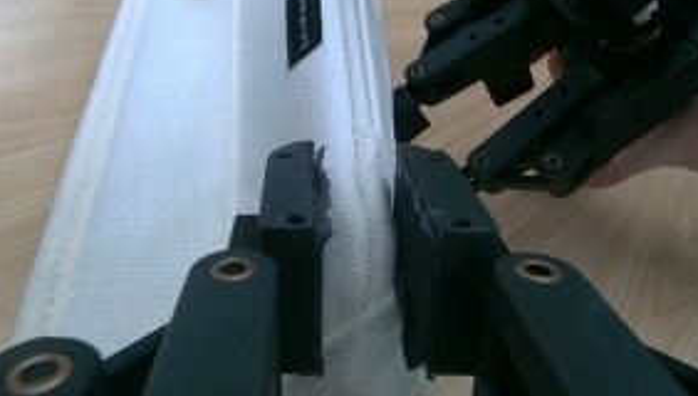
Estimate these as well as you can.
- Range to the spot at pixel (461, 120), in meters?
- 0.295 m
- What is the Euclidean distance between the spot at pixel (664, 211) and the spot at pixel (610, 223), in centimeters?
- 4.7 cm
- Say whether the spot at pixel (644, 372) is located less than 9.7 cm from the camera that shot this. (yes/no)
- yes
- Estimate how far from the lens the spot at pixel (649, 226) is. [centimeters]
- 28.9 cm
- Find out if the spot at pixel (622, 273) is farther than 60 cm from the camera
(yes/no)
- no
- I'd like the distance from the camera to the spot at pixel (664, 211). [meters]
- 0.302 m
